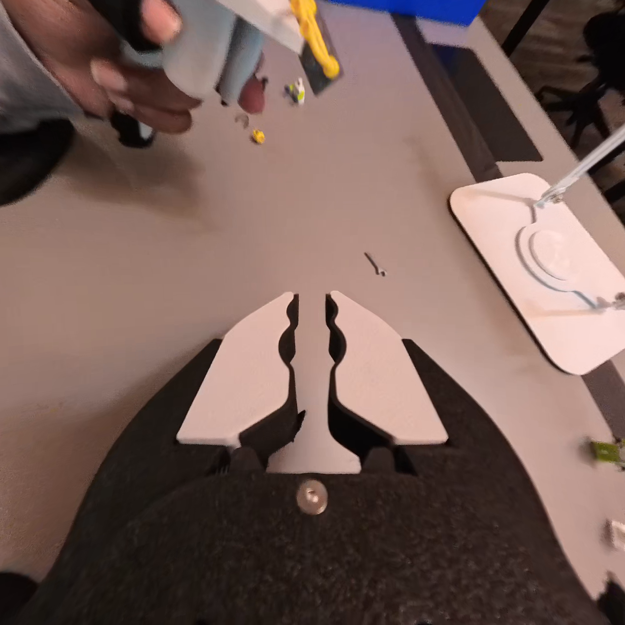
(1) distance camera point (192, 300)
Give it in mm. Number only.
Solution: 206
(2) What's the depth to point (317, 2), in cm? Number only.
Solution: 40.0
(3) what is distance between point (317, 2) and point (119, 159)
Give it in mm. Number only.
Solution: 414
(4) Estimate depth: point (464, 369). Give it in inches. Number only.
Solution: 9.0
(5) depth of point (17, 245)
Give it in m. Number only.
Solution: 0.196
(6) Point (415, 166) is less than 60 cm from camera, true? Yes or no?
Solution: yes
